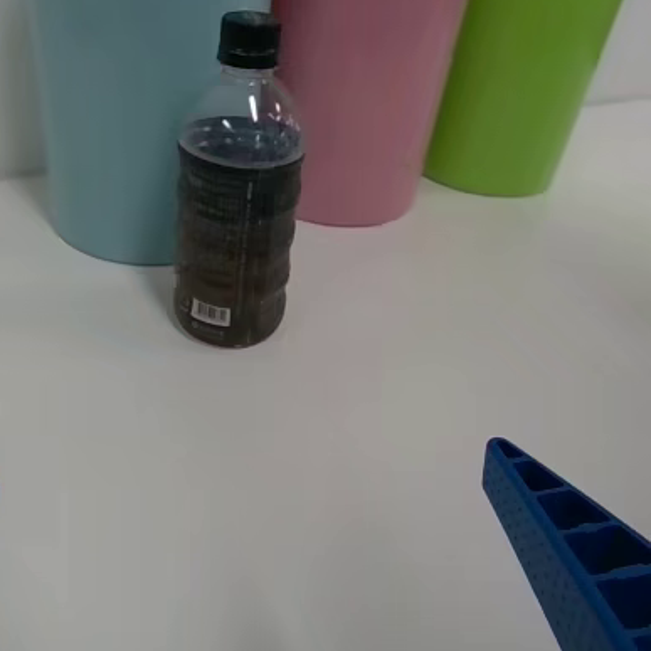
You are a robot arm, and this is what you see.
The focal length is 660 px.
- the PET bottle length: 0.186 m
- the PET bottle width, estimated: 0.064 m
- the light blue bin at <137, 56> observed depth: 0.381 m
